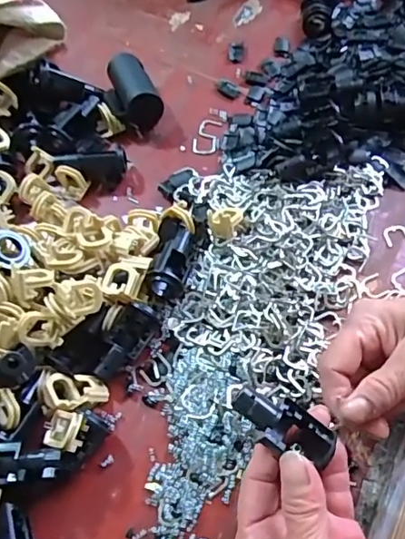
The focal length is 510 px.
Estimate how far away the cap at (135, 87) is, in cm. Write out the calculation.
Endpoints: (113, 56), (152, 129)
Actual size ≈ 6.9 cm
Size in the image = √((152 - 113)² + (129 - 56)²) = 83 px
Depth = focal length · actual size / size in the image = 510 · 6.9 / 83 = 42.4 cm
